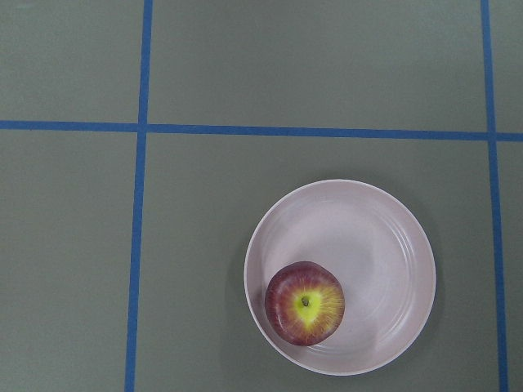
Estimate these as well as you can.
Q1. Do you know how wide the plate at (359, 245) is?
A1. 202 mm

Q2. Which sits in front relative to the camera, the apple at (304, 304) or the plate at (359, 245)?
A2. the apple

